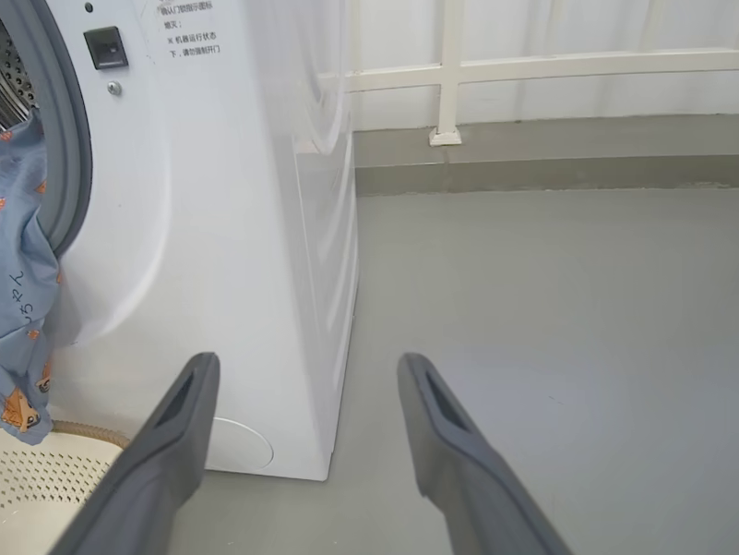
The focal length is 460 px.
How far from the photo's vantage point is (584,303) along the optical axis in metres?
0.732

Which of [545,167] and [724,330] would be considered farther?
[545,167]

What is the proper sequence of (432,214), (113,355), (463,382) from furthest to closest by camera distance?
(432,214), (463,382), (113,355)

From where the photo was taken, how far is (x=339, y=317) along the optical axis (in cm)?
55.3

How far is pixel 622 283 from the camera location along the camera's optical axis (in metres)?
0.763

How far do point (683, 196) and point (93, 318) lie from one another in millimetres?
1046

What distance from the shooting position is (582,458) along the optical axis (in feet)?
1.732

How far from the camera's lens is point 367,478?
0.508 meters

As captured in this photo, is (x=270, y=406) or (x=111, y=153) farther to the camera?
(x=270, y=406)

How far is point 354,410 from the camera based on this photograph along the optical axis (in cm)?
58.1

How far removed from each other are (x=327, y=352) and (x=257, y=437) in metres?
0.112

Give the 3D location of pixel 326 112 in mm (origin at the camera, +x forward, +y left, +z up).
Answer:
(418, 40, 151)

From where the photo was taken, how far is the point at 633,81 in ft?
3.554

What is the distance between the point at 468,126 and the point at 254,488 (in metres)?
0.950

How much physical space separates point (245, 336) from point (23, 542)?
398 mm

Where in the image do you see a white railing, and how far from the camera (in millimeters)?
(580,57), 975 millimeters

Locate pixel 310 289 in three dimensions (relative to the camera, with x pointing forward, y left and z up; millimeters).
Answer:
(369, 48, -10)

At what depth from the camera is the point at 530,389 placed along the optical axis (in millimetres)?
606
